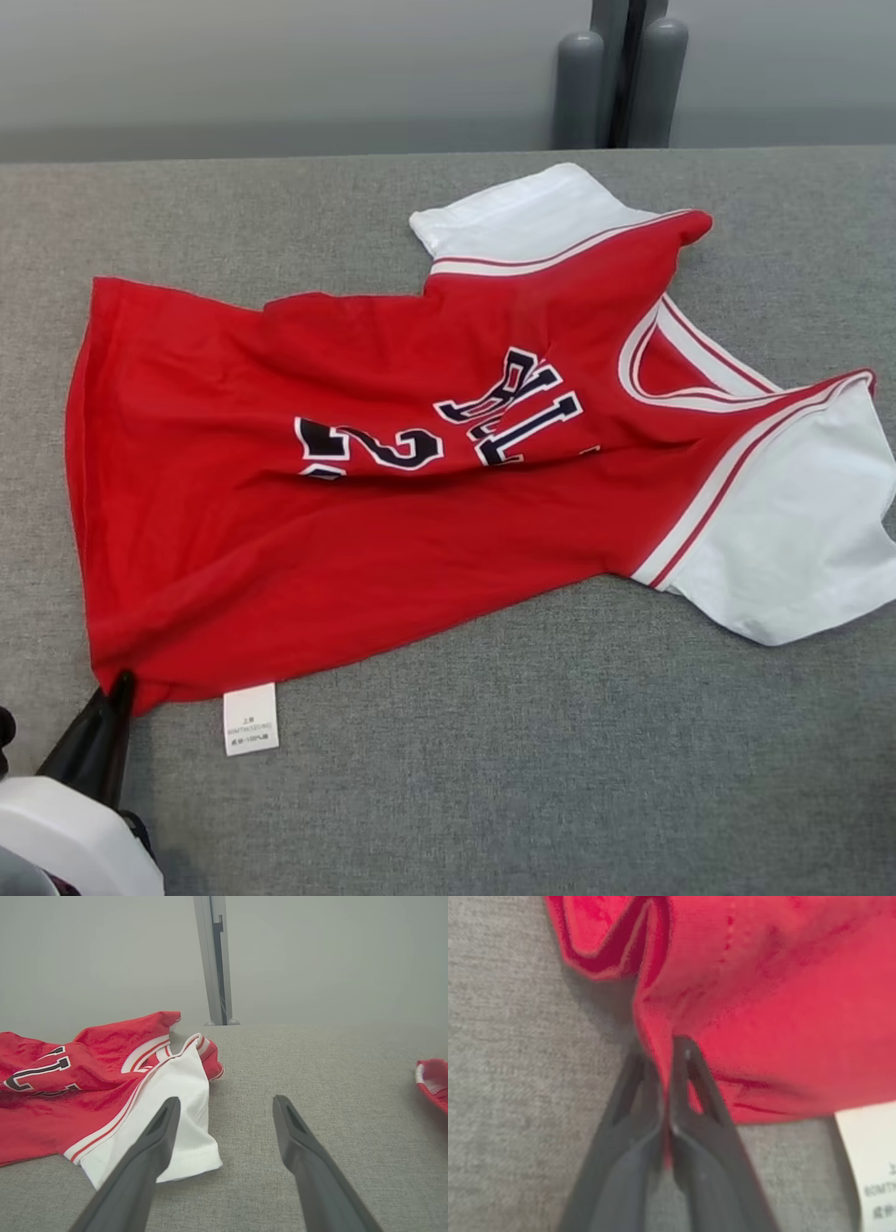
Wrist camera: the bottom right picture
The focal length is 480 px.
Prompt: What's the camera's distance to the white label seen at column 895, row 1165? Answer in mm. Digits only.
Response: 124

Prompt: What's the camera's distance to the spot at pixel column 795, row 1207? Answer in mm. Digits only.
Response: 118

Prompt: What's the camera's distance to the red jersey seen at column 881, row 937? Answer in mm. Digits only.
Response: 150

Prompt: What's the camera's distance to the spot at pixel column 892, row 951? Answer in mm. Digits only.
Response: 150

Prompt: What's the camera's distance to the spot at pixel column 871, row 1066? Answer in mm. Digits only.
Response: 131

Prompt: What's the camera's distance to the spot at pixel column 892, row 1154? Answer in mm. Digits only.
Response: 125

